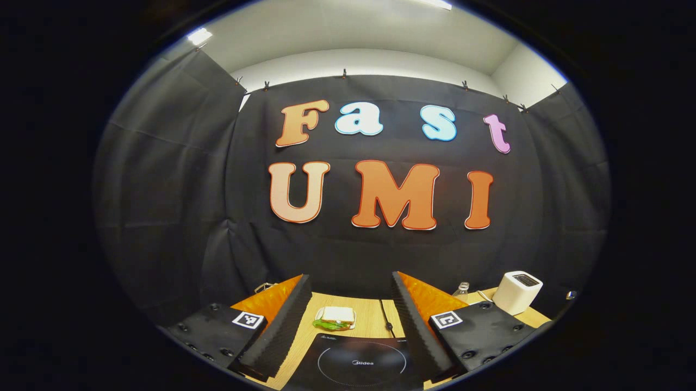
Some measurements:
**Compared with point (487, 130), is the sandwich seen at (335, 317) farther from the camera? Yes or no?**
no

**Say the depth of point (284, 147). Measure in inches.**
31.1 inches

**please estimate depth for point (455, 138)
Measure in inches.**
25.3 inches

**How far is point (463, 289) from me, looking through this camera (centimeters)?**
34.2 centimeters

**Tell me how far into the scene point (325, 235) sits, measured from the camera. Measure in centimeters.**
72.9 centimeters

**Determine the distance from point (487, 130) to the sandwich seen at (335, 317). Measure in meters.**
1.123 meters

